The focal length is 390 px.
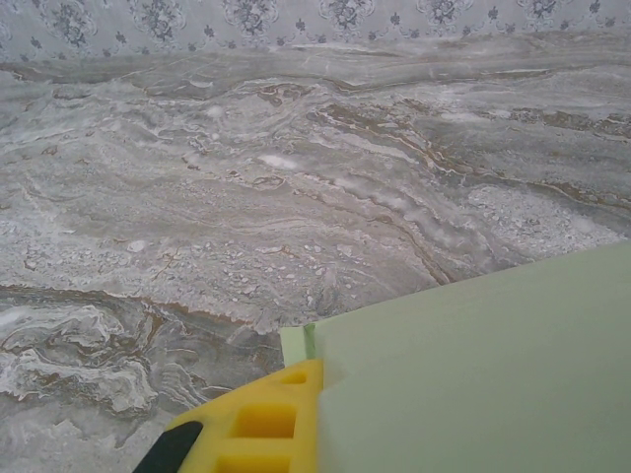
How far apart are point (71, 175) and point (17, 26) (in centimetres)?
35.0

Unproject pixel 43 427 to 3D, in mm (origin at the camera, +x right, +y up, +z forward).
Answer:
(-115, -79, 159)

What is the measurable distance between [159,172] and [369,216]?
0.534 ft

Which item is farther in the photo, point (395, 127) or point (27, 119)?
point (27, 119)

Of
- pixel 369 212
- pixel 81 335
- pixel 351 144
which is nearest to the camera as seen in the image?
pixel 81 335

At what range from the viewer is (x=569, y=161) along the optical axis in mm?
265

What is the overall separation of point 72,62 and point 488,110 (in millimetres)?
493

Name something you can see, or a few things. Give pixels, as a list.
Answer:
- green card (474, 374)

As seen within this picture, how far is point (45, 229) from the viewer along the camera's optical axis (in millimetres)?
251

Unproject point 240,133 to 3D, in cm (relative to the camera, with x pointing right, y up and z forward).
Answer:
(-6.7, 8.6, 32.2)

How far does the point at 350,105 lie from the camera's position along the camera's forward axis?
344mm

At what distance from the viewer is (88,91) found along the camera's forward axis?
411 mm

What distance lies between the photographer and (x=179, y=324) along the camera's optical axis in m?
0.191

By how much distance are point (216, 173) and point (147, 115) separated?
0.133m

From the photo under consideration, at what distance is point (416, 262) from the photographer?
0.686 feet

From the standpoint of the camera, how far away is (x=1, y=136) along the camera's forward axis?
0.351 metres

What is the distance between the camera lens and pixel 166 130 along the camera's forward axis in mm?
335

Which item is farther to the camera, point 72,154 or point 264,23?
point 264,23
